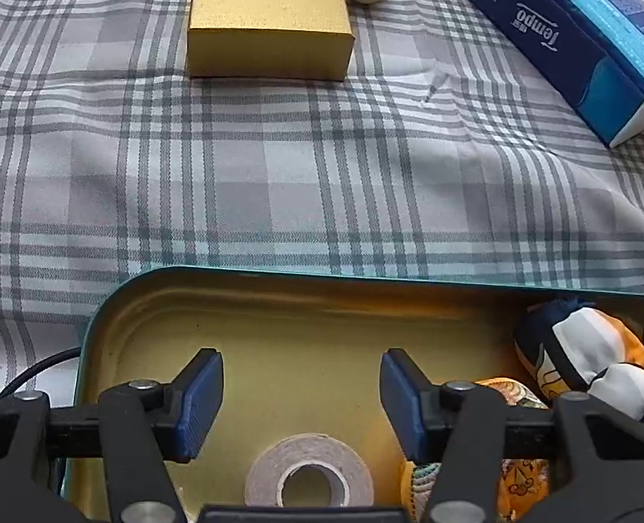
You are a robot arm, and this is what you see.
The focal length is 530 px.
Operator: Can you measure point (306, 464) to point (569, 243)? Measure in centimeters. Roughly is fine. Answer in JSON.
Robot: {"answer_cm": 18}
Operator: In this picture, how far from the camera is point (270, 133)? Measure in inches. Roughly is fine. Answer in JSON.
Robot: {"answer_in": 10}
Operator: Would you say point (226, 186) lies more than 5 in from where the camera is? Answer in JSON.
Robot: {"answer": true}
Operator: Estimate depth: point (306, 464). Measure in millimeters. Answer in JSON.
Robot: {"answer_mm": 193}
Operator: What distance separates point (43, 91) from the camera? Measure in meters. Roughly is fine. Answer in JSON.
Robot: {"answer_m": 0.25}
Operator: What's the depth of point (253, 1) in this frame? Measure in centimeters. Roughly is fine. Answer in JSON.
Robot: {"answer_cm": 25}
